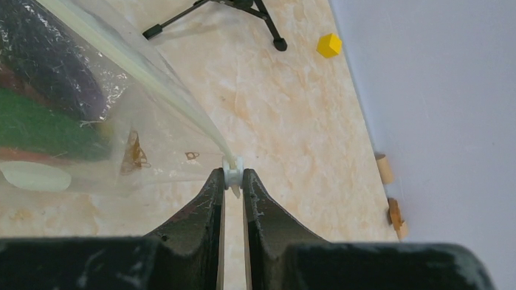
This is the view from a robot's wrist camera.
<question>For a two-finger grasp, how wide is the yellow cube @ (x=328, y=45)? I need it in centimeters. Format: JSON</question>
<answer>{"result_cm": 3.7}</answer>
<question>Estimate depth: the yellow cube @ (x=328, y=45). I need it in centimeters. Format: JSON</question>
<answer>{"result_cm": 48.5}</answer>
